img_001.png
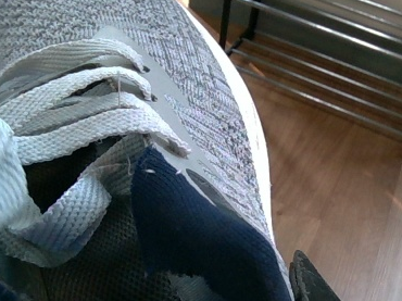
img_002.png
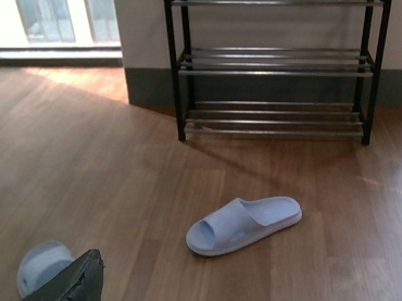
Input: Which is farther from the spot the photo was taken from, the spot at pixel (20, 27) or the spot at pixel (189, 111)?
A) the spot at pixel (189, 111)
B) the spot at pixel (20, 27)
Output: B
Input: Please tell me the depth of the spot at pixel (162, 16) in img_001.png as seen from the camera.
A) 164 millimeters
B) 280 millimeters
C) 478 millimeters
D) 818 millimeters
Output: A
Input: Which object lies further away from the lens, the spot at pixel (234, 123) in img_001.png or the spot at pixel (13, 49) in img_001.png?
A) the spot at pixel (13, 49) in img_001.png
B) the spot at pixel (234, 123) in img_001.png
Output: A
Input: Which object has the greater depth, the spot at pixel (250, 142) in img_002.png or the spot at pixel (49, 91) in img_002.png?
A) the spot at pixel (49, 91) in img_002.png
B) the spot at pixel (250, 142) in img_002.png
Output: A
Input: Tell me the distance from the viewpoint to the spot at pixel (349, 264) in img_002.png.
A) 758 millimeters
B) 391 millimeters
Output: A
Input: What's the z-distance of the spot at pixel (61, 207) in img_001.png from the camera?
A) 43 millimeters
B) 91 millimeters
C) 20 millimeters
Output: B
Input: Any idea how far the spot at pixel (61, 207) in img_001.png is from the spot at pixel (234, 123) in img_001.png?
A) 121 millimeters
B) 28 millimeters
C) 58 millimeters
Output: C
